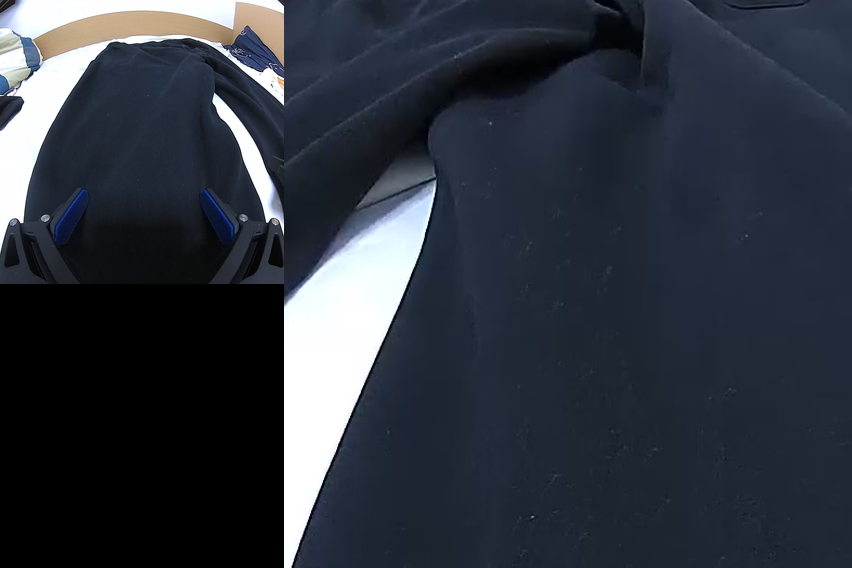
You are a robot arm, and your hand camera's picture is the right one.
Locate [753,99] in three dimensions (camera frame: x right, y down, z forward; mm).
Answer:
(61, -64, 214)

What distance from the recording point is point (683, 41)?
249 mm

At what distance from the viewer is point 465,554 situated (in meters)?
0.12

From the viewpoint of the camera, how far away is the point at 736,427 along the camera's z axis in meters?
0.14

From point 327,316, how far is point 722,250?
0.11m

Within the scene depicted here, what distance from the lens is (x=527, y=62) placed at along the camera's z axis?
268 mm

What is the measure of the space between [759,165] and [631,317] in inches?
2.77

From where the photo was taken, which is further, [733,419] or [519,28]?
[519,28]

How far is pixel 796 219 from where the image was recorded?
0.18 metres

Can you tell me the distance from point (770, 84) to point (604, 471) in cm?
15.0

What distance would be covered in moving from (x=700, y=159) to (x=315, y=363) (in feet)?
0.42

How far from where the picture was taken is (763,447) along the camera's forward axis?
0.437 ft

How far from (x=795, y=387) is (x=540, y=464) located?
0.195ft

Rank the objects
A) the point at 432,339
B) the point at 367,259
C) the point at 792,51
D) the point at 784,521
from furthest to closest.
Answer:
the point at 792,51 > the point at 367,259 > the point at 432,339 > the point at 784,521

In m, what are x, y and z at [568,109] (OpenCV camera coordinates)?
(0.000, -0.064, 0.238)

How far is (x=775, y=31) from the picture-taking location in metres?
0.35

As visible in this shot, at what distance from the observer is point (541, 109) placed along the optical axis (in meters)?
0.24

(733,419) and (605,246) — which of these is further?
(605,246)

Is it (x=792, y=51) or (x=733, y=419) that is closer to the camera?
(x=733, y=419)

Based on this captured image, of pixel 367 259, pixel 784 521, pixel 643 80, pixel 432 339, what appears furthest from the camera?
pixel 643 80

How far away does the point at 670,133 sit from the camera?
8.94 inches

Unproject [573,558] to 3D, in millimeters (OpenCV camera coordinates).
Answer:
(1, 51, 117)

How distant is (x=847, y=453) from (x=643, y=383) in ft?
0.16
